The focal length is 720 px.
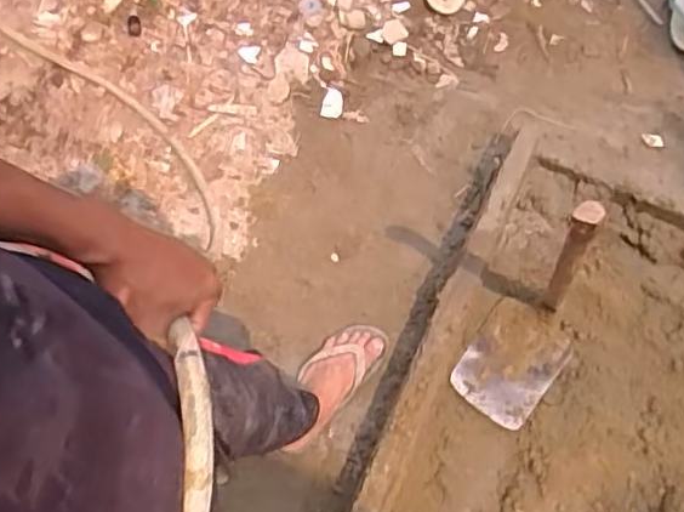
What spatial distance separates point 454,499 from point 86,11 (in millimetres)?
1353

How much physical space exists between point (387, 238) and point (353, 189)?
0.136 m

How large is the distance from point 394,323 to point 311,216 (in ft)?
0.961

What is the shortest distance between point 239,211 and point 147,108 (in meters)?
0.333

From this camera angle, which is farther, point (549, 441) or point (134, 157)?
point (134, 157)

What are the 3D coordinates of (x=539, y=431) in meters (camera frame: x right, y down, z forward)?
(0.368, 0.319, 1.358)

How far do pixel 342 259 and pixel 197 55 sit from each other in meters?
0.603

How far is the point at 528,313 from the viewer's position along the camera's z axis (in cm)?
141.5

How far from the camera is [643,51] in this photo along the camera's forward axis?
5.439 ft

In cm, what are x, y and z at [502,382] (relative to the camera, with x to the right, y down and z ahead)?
(30.8, 23.6, 138.7)

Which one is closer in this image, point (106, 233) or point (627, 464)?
point (106, 233)

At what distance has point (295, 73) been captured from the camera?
1.649 metres

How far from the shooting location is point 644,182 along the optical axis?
1382mm

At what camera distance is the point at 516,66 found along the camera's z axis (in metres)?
1.654

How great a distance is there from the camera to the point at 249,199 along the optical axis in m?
1.540

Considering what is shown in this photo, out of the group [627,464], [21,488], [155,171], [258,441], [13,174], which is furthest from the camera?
[155,171]

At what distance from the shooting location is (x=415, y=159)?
1576 mm

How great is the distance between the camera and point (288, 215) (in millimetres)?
1536

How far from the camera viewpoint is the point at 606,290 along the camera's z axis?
4.676 feet

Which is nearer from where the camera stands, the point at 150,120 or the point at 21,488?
the point at 21,488

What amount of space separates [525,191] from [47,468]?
4.237 feet

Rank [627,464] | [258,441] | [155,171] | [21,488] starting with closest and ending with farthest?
[21,488]
[258,441]
[627,464]
[155,171]

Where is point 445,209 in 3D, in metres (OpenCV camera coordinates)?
(0.222, -0.102, 1.513)
